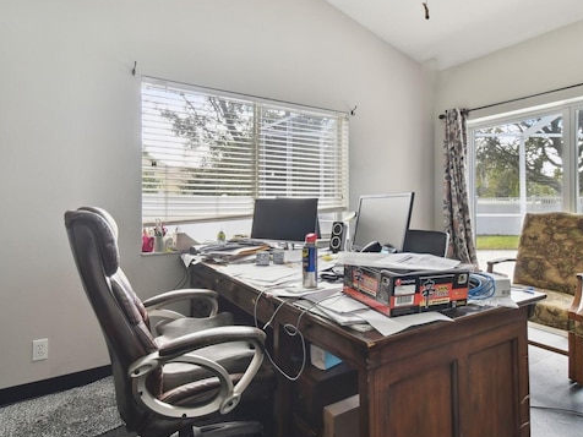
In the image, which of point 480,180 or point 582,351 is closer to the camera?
point 582,351

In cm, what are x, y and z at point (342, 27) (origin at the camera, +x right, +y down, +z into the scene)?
(47, -178, 306)

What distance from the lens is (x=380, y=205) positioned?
195 cm

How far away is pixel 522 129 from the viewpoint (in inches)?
124

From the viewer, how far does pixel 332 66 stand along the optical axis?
9.94 ft

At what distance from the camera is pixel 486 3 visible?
8.57 ft

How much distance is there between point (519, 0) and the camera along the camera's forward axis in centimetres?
253

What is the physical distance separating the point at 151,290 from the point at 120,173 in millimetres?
806

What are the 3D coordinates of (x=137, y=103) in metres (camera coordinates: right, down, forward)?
(-1.01, -0.76, 2.20)

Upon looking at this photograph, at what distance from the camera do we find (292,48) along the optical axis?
2791mm

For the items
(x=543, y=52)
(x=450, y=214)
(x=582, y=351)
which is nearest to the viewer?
(x=582, y=351)

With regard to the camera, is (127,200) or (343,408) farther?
(127,200)

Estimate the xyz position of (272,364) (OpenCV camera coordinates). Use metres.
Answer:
(-0.08, 0.57, 1.36)

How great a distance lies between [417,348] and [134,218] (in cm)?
189

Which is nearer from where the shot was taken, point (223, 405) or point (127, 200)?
point (223, 405)

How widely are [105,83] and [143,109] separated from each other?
0.26 meters

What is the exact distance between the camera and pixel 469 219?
3.31 metres

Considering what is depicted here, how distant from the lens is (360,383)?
0.97 metres

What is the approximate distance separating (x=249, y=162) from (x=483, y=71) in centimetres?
247

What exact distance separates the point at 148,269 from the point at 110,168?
0.71m

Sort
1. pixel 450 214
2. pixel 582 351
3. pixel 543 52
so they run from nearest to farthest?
pixel 582 351
pixel 543 52
pixel 450 214

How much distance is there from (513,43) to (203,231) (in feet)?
10.4

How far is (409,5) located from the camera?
2785 mm
